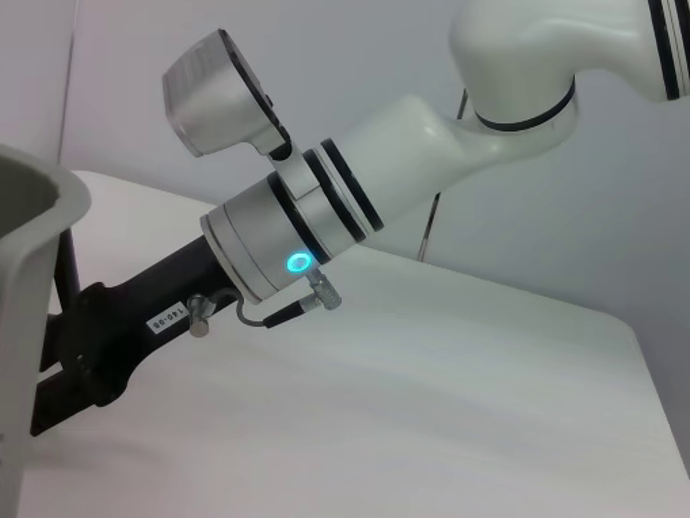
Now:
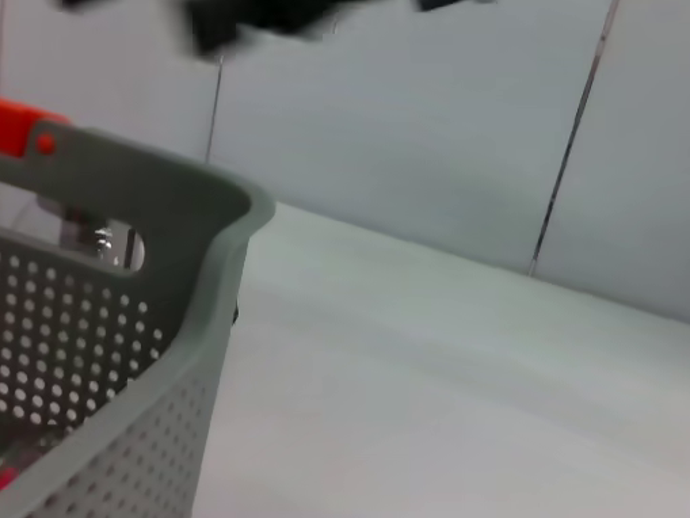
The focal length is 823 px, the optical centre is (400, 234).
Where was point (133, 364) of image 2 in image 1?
out of view
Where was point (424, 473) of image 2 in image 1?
[302, 491]
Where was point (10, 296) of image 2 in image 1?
out of view
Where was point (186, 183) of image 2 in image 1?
out of view
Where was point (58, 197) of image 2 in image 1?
out of view
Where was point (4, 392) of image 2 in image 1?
out of view
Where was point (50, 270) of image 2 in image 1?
out of view
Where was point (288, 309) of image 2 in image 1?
hidden
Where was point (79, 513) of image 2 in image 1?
out of view
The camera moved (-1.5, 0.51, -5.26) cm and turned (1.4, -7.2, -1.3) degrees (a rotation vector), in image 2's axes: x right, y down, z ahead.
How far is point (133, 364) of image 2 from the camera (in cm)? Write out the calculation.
In image 1: out of view, so can't triangulate
Depth by eye ≈ 39.2 cm
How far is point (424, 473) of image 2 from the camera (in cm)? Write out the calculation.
In image 1: (302, 491)
Lens distortion: small
Corrected for the turn = (302, 491) rotated by (-1.4, 7.2, 1.3) degrees = (399, 510)
Shift in y = 510 − 473 = 37 px
Pixels from centre = 510 − 234 = 276 px
Depth = (focal length × move down − pixels from centre × move ahead) / shift = (823 × 0.51 − 276 × (-5.26)) / 37 = (419.73 − (-1451.76)) / 37 = 1871.49 / 37 = 50.6 cm
